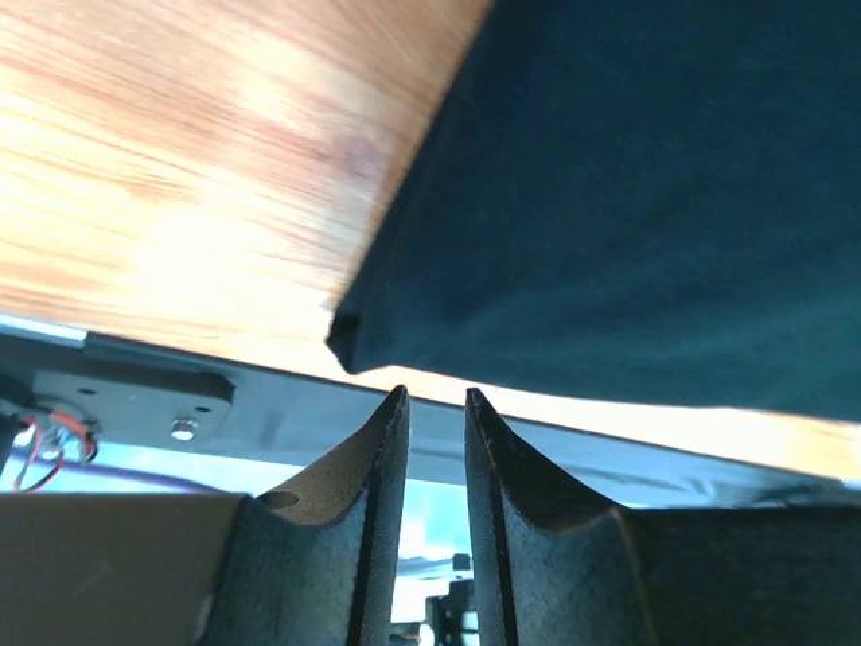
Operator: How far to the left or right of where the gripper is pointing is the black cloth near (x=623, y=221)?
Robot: Right by 4.0 cm
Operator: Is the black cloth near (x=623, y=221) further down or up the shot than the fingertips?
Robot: Up
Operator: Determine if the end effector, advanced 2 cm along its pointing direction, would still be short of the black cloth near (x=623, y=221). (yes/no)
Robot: No
